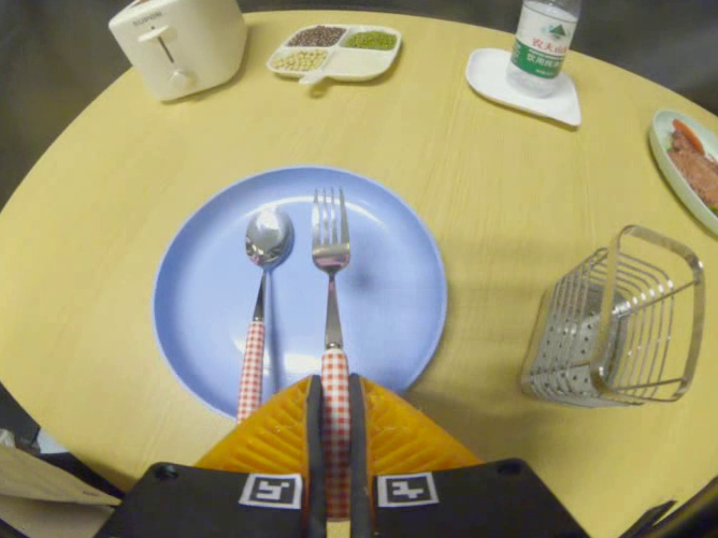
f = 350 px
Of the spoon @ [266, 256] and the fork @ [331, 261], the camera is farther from the spoon.
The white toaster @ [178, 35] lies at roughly 278 millimeters from the camera.
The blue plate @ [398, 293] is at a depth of 245 millimeters.
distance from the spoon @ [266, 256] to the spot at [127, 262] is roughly 150 millimeters
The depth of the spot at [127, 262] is 283 millimeters.
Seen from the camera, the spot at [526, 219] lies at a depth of 272 millimeters.
